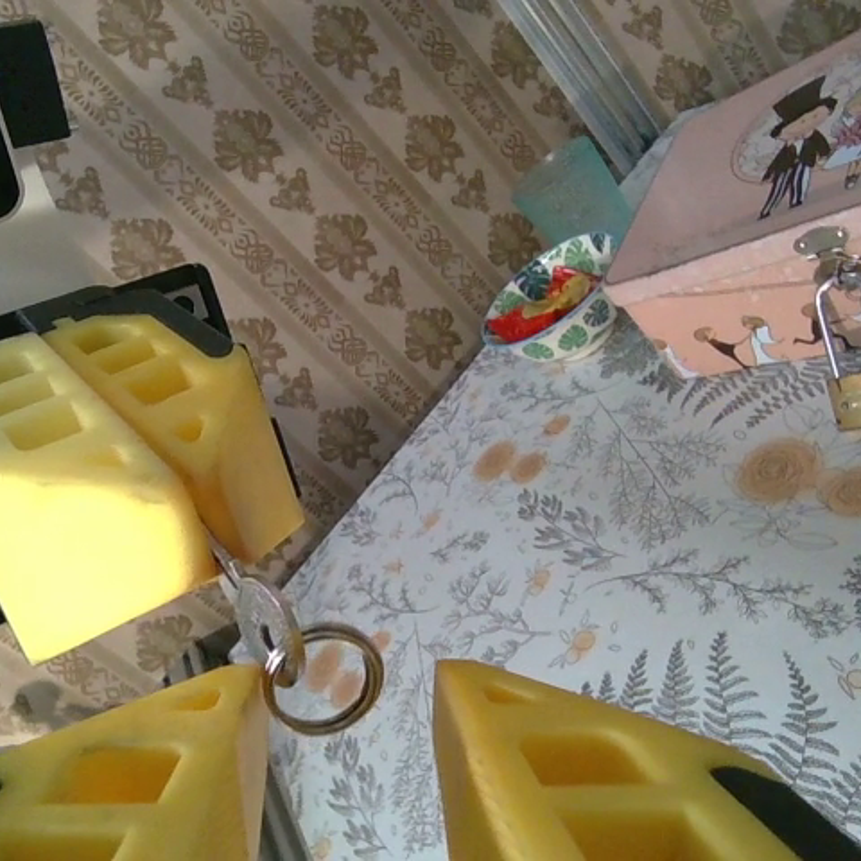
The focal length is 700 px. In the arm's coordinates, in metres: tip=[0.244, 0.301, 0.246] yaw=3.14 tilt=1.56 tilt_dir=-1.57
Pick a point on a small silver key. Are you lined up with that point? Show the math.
Small silver key: at (268, 623)
Spot straight below the gripper: (351, 696)
Gap right in the image: about 0.000 m
Gap up in the image: about 0.001 m
Image right, in the arm's axes = (cos(yaw), sin(yaw)) = (cos(3.14), sin(3.14)) = (-1.000, 0.002)
Image up, in the arm's axes = (-sin(yaw), cos(yaw)) = (-0.002, -1.000)
Move = gap right * image right + gap up * image up = 0.000 * (-1.000, 0.002) + 0.001 * (-0.002, -1.000) = (0.000, -0.001) m
Goal = tip + move = (0.244, 0.301) + (0.000, -0.001) = (0.244, 0.300) m
Length of the move = sqrt(0.000^2 + (-0.001)^2) = 0.001 m
Lined up (within 0.02 m)? 0.001 < 0.02, so yes
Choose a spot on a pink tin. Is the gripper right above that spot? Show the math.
Pink tin: at (806, 151)
Spot straight below the gripper: (351, 696)
Gap right in the image: about 0.210 m
Gap up in the image: about 0.315 m
Image right, in the arm's axes = (cos(yaw), sin(yaw)) = (cos(3.14), sin(3.14)) = (-1.000, 0.002)
Image up, in the arm's axes = (-sin(yaw), cos(yaw)) = (-0.002, -1.000)
Move = gap right * image right + gap up * image up = 0.210 * (-1.000, 0.002) + 0.315 * (-0.002, -1.000) = (-0.211, -0.315) m
Goal = tip + move = (0.244, 0.301) + (-0.211, -0.315) = (0.033, -0.014) m
Length of the move = sqrt((-0.211)^2 + (-0.315)^2) = 0.379 m
Lined up (within 0.02 m)? 0.379 >= 0.02, so no
